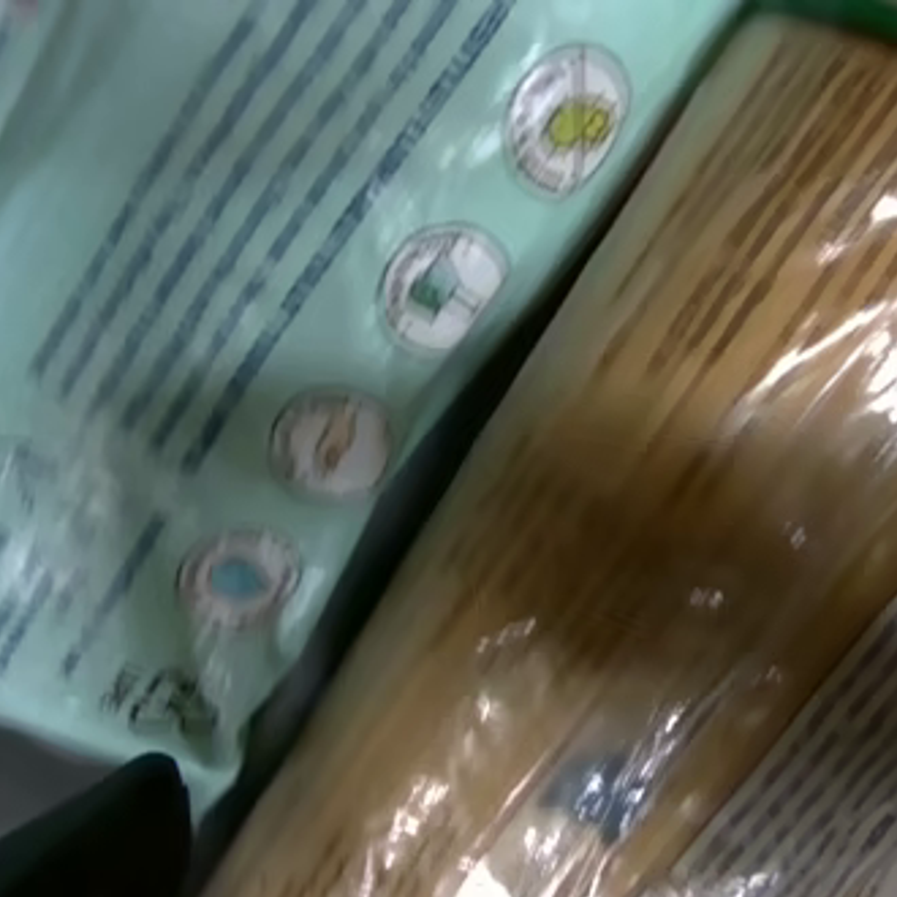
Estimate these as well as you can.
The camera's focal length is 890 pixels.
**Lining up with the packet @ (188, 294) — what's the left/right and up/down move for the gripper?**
0.034m left, 0.052m up

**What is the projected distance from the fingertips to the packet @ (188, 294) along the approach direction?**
0.012m

